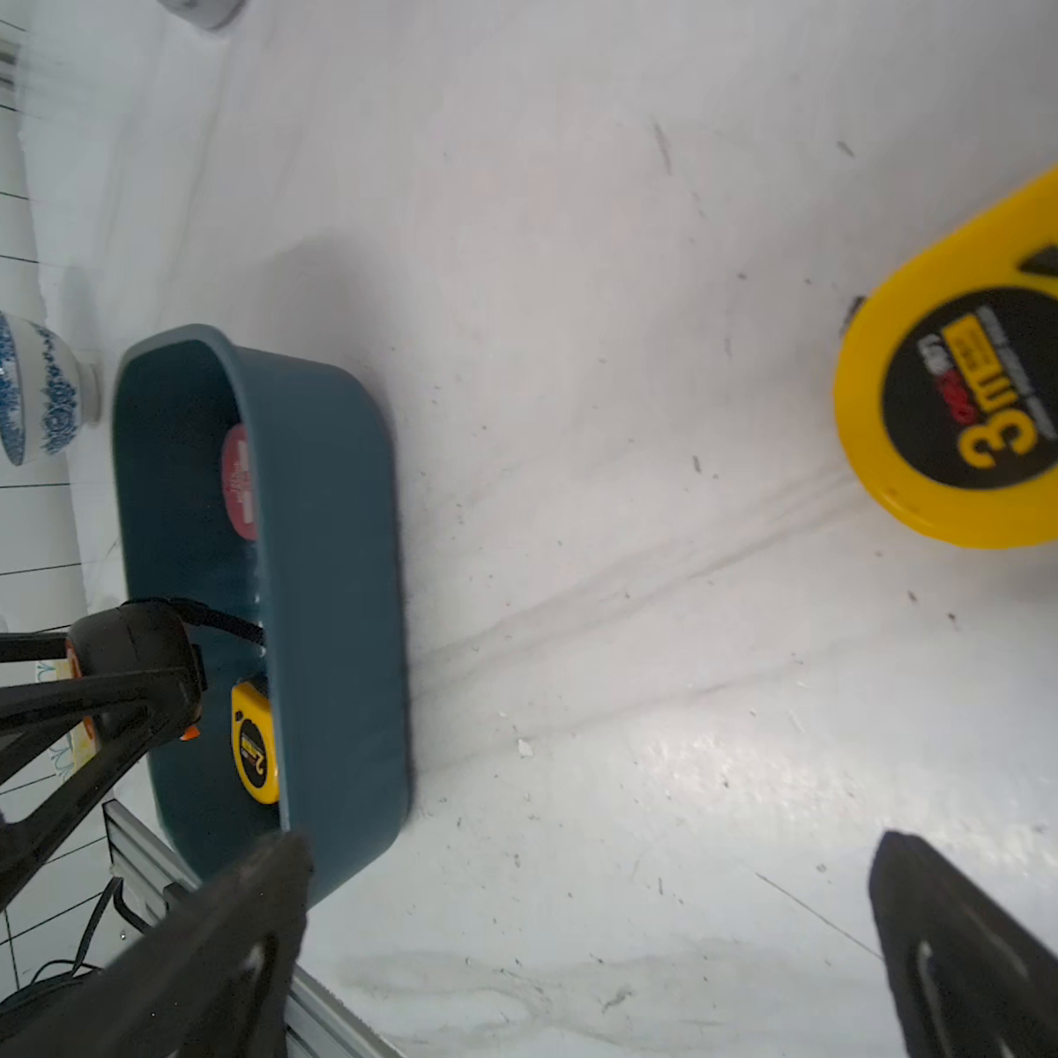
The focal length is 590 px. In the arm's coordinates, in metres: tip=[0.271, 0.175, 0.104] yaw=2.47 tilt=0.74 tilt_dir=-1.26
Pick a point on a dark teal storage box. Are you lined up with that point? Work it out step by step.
Dark teal storage box: at (333, 568)
Spot straight below the gripper: (786, 700)
Offset right in the image ≈ -0.172 m
Offset up in the image ≈ 0.023 m
Image right, in the arm's axes = (cos(yaw), sin(yaw)) = (cos(2.47), sin(2.47)) = (-0.783, 0.622)
Image up, in the arm's axes = (-sin(yaw), cos(yaw)) = (-0.622, -0.783)
Move = offset right × image right + offset up × image up = -0.172 × (-0.783, 0.622) + 0.023 × (-0.622, -0.783) = (0.120, -0.125) m
New position = tip + move = (0.271, 0.175) + (0.120, -0.125) = (0.391, 0.050) m
Distance to move = √(0.120² + (-0.125)²) = 0.173 m
Lined up (within 0.02 m)? 0.173 ≥ 0.02, so no
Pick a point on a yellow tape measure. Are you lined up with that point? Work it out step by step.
Yellow tape measure: at (1031, 365)
Spot straight below the gripper: (786, 700)
Offset right in the image ≈ 0.052 m
Offset up in the image ≈ 0.077 m
Image right, in the arm's axes = (cos(yaw), sin(yaw)) = (cos(2.47), sin(2.47)) = (-0.783, 0.622)
Image up, in the arm's axes = (-sin(yaw), cos(yaw)) = (-0.622, -0.783)
Move = offset right × image right + offset up × image up = 0.052 × (-0.783, 0.622) + 0.077 × (-0.622, -0.783) = (-0.089, -0.028) m
New position = tip + move = (0.271, 0.175) + (-0.089, -0.028) = (0.182, 0.147) m
Distance to move = √((-0.089)² + (-0.028)²) = 0.093 m
Lined up (within 0.02 m)? 0.093 ≥ 0.02, so no
